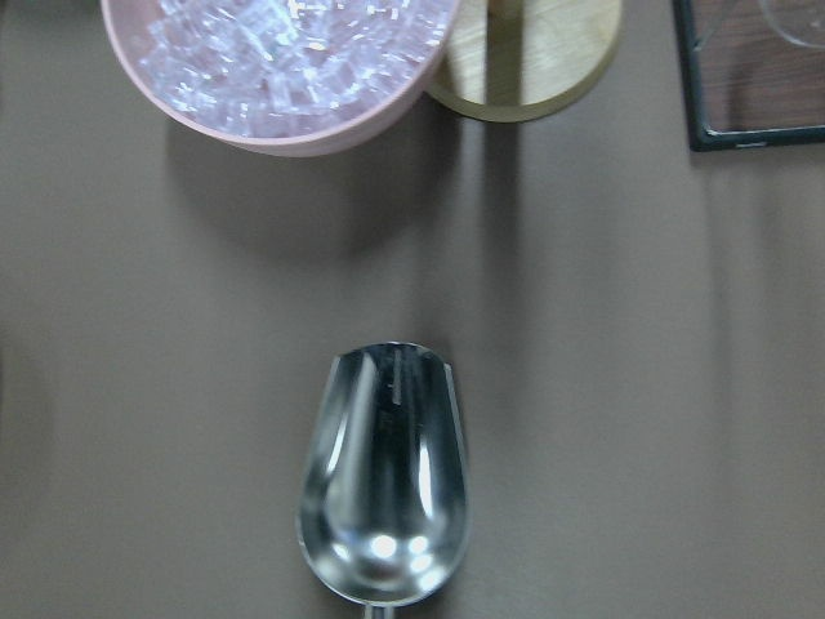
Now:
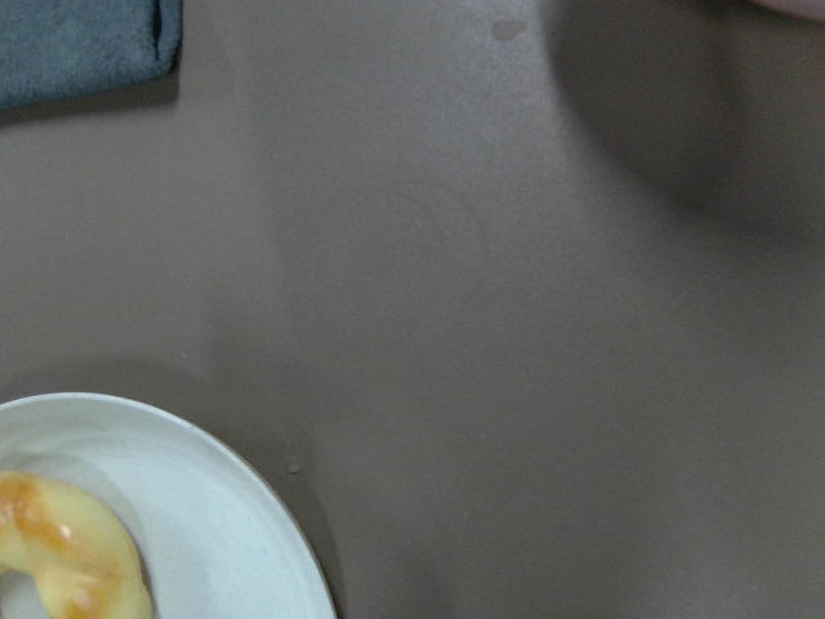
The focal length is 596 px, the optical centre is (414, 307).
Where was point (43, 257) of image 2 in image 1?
out of view
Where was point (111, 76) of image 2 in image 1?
out of view
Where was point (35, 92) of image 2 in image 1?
out of view
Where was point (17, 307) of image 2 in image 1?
out of view
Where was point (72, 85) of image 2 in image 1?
out of view
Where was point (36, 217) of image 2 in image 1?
out of view
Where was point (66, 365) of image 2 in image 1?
out of view
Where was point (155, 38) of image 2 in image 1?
out of view
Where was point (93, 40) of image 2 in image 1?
out of view
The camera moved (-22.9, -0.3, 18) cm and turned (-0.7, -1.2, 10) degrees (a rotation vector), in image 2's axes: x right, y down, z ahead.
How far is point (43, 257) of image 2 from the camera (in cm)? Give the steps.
In image 1: out of view, so can't triangulate
Estimated depth ≈ 25.9 cm
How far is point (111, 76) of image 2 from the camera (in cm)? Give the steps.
In image 1: out of view, so can't triangulate
Estimated depth ≈ 25.3 cm
